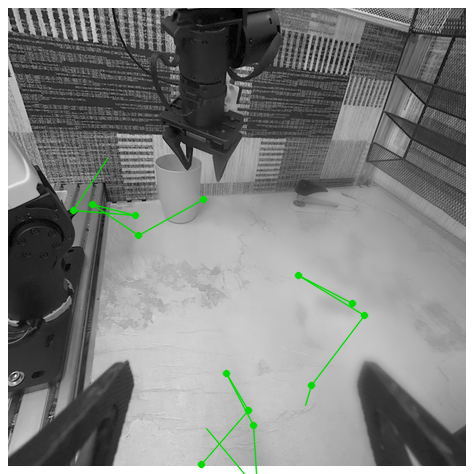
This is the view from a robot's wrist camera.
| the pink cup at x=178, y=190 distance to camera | 44.6 cm. |
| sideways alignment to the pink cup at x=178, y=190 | Left by 11.8 cm. |
